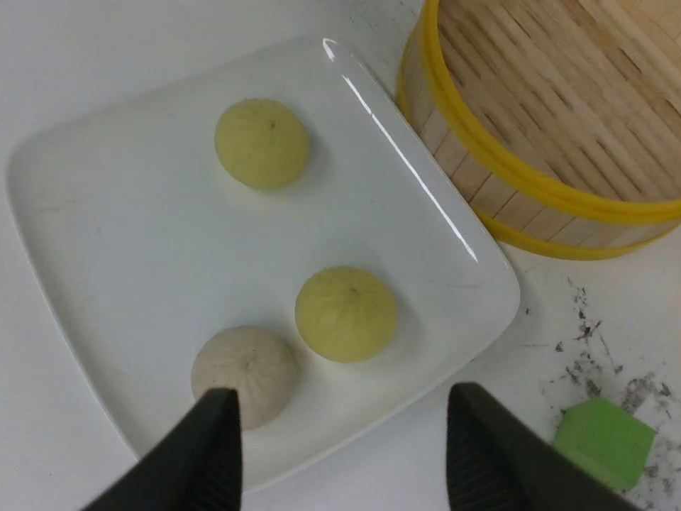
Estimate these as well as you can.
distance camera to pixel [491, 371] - 14.9 in
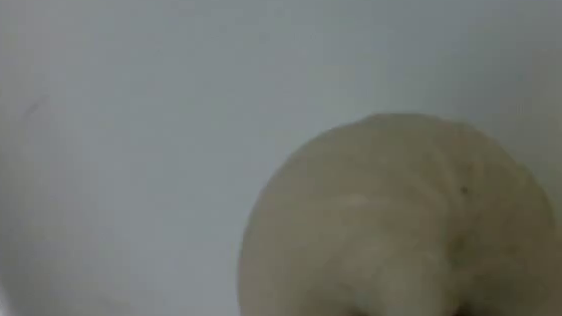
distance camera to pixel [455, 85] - 7.1 in
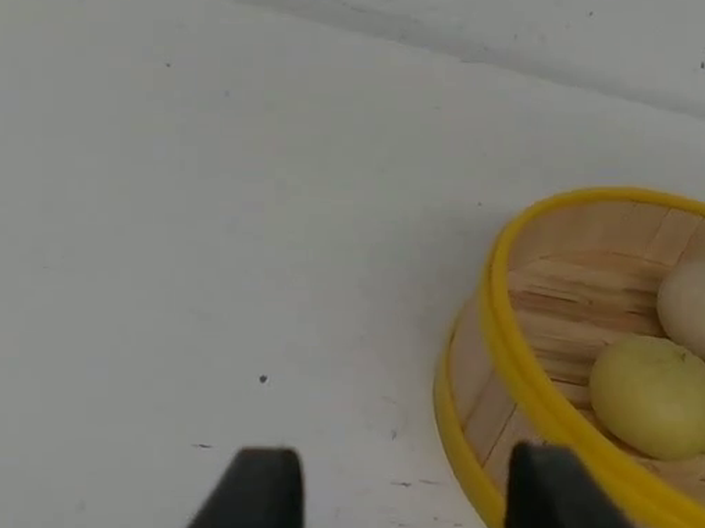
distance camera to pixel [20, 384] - 18.3 in
